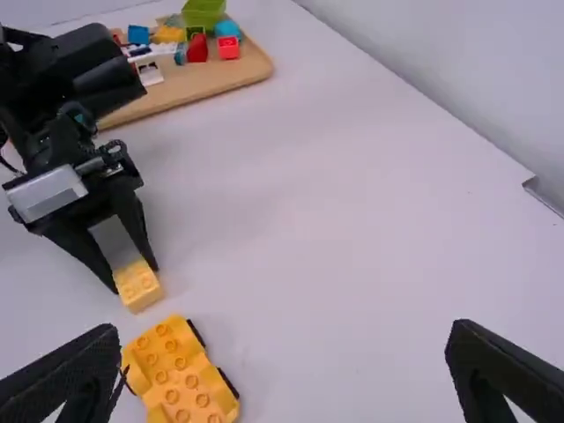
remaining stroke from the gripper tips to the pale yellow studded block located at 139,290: 16.5 centimetres
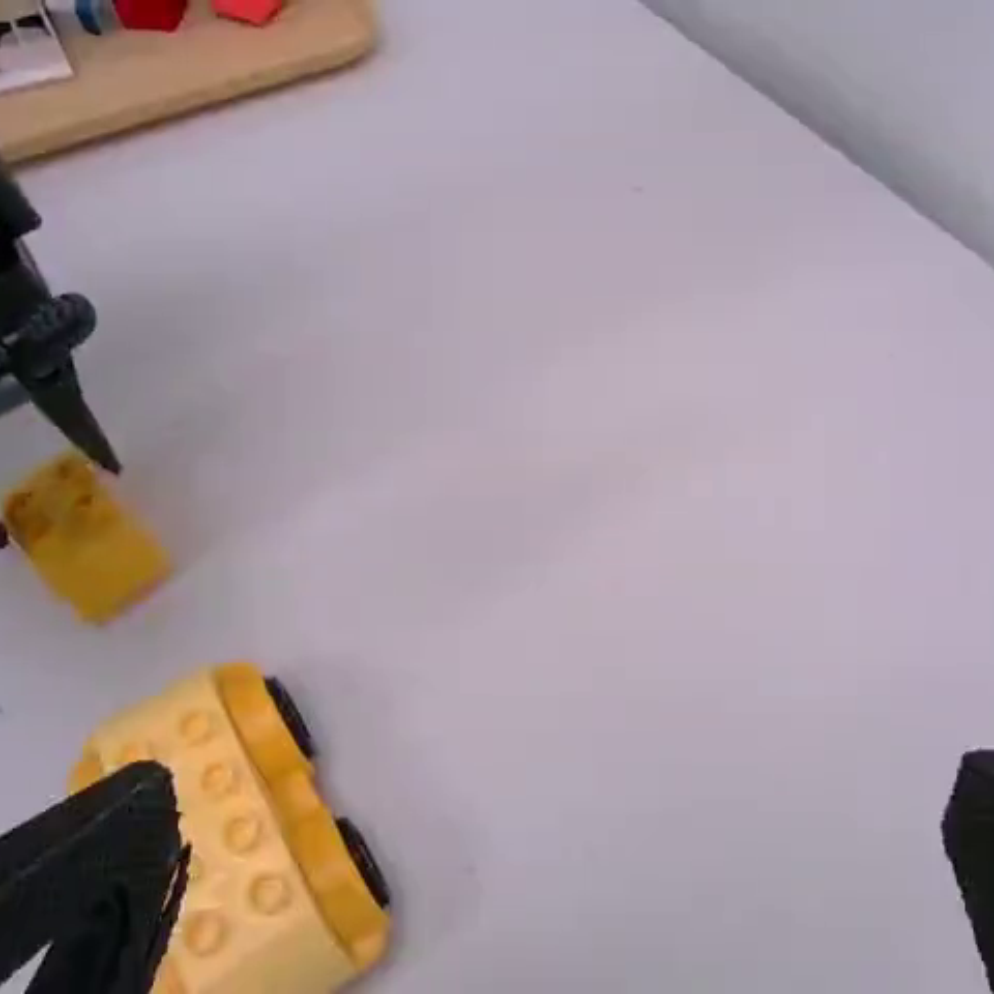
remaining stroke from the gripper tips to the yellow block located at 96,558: 15.6 centimetres
